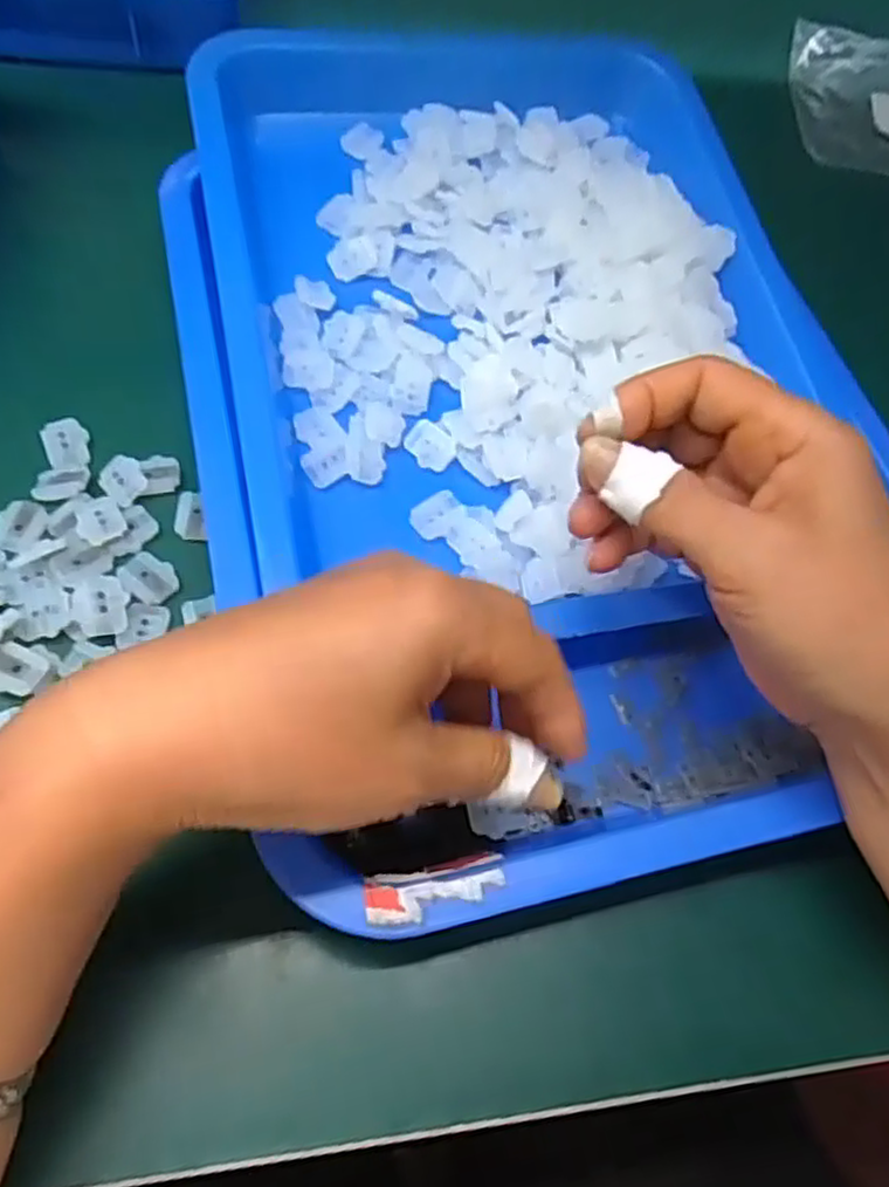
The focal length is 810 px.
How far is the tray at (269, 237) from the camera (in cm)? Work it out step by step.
Opposite edges: (238, 430), (885, 430)
True size ≈ 30.0 cm
Size in the image = 885 - 238 = 647 px
Depth = focal length × true size / size in the image = 810 × 30.0 / 647 = 37.6 cm
